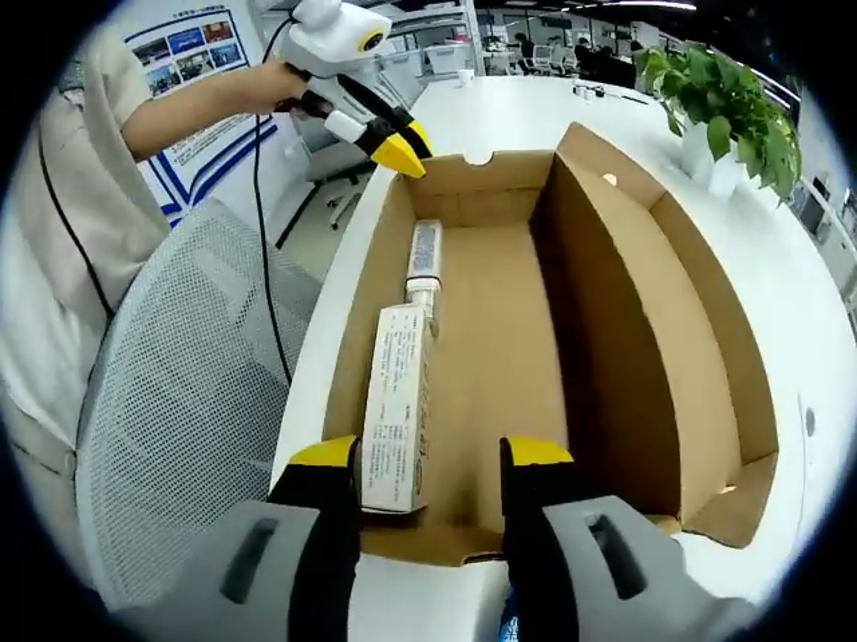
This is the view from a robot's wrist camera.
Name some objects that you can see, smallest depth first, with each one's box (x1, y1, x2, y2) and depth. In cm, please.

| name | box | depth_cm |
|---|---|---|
| white rectangular carton | [362, 304, 433, 514] | 12.6 |
| open cardboard box | [324, 124, 778, 564] | 18.5 |
| white tube | [406, 219, 442, 338] | 22.8 |

